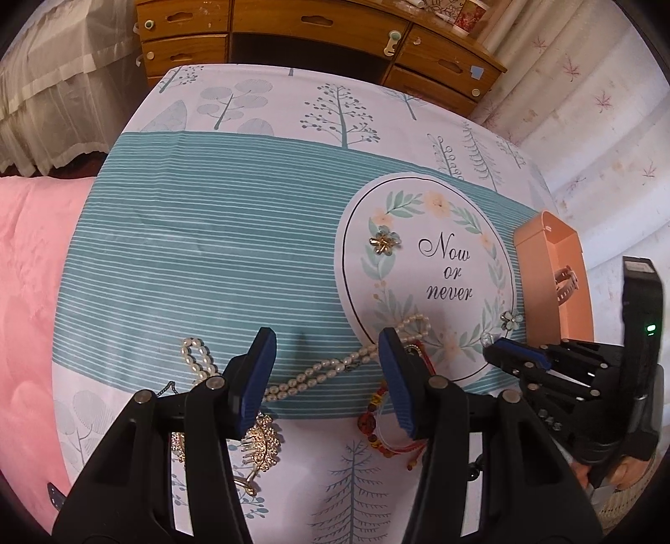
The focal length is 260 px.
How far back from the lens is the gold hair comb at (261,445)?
Depth: 130 mm.
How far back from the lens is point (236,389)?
Depth: 74 mm.
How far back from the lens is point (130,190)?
Depth: 168 mm.
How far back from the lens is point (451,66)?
Depth: 558 mm.
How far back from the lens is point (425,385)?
Depth: 76 mm.
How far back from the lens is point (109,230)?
Depth: 153 mm.
